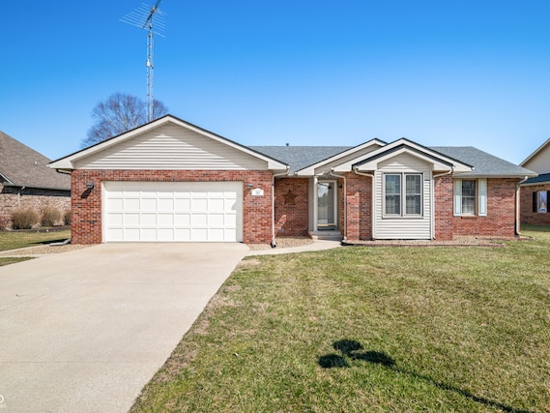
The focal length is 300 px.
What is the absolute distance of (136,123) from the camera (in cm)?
3167

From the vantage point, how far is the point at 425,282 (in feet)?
19.5

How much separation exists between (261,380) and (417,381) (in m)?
1.43

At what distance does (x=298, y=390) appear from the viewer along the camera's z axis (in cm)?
265

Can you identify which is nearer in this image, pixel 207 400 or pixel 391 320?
pixel 207 400

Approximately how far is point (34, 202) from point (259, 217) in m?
18.7

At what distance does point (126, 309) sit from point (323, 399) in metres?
3.55

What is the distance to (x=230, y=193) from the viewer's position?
1200 cm

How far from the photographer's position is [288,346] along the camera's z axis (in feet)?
11.3

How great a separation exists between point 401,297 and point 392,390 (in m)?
2.71

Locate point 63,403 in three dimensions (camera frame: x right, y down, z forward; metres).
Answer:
(-1.75, 1.64, 2.59)

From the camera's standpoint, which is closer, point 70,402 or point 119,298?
point 70,402

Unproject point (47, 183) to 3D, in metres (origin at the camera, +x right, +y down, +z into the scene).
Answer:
(-16.49, -1.69, 22.74)

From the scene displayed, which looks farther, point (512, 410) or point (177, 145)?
point (177, 145)

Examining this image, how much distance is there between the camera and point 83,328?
412cm

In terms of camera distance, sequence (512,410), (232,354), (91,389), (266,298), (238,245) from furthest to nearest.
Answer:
(238,245) > (266,298) > (232,354) > (91,389) > (512,410)

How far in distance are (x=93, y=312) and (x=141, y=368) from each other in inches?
82.1

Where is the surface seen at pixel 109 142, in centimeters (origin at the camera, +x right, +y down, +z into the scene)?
(-619, -239, 1164)

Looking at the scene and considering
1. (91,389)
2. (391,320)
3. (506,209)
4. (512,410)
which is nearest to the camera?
(512,410)

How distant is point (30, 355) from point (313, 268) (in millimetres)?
5413

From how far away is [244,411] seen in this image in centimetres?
240

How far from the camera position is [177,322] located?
4233 millimetres

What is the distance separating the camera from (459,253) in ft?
29.9
